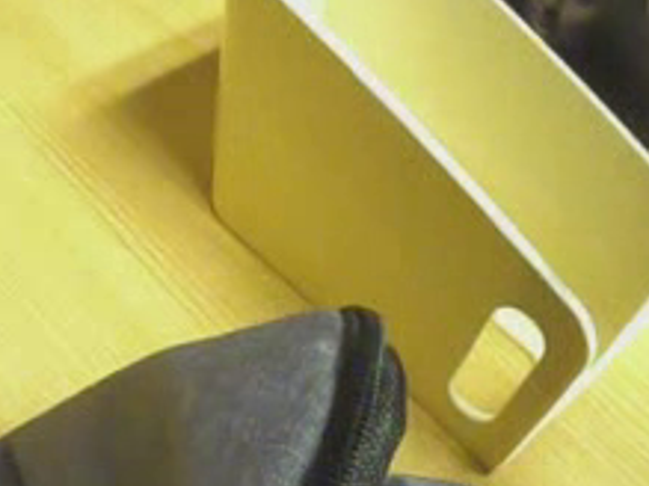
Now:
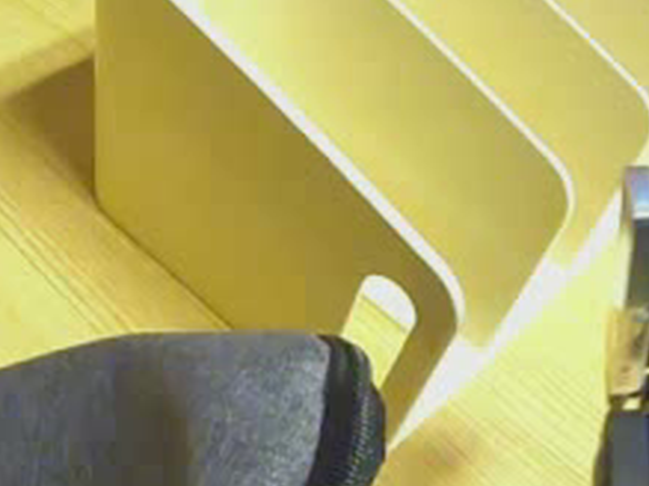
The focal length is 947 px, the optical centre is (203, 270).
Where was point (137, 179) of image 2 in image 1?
[262, 194]
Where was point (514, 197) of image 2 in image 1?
[634, 221]
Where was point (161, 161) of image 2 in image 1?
[287, 178]
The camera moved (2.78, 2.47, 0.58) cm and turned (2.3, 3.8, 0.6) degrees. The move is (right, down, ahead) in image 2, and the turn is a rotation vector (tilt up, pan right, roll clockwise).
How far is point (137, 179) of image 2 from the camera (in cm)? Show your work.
Same point in image 1: (262, 194)
Lens distortion: too large to triangulate
Depth by eye ≈ 44.6 cm
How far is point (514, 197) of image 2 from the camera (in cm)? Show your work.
Same point in image 1: (634, 221)
Lens distortion: too large to triangulate
Depth by eye ≈ 38.4 cm
